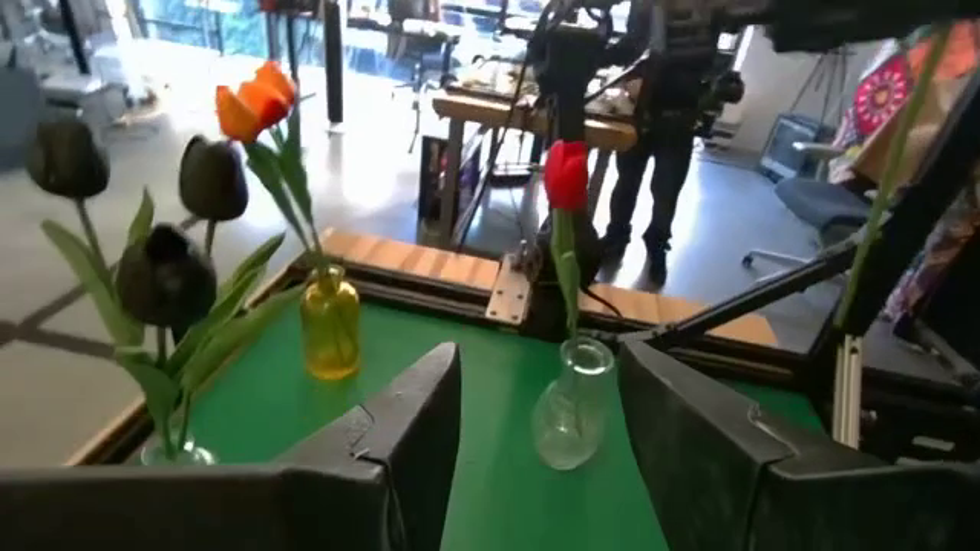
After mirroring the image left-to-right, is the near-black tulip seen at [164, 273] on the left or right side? right
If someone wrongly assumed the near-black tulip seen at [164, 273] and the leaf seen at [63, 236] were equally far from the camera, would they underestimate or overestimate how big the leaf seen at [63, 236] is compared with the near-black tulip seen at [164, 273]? underestimate
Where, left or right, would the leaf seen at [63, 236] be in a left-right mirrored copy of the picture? right
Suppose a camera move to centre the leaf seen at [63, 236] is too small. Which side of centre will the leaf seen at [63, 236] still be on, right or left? left
